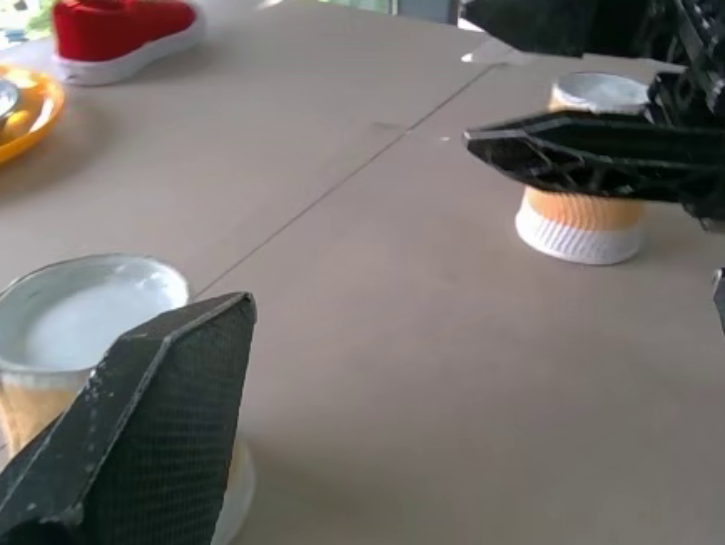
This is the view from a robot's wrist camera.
The distance between the lens and the spot at (124,366) is 7.3 cm.
The distance between the lens and the spot at (495,2) is 23.3 cm.
The distance between the lens and the spot at (508,10) is 23.4 cm.
